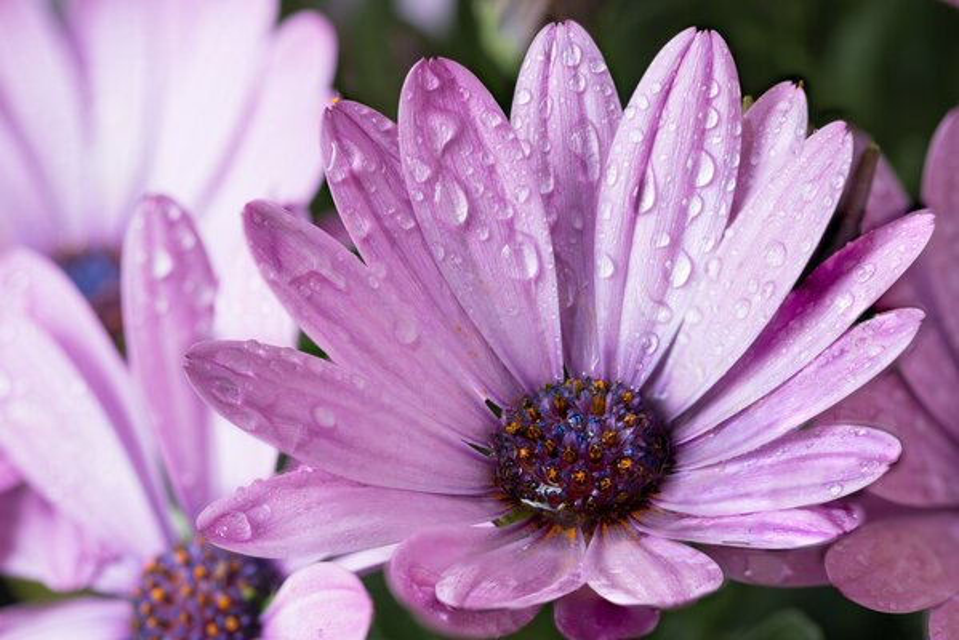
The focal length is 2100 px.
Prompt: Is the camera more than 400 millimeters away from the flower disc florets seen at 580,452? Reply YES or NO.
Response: NO.

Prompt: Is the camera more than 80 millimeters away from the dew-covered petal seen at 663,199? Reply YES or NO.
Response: YES.

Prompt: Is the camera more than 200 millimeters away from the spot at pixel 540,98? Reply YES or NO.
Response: NO.

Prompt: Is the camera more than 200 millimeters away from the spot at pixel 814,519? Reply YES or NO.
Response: NO.

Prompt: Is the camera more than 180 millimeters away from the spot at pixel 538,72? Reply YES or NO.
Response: NO.

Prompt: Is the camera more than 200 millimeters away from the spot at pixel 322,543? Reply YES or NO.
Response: NO.

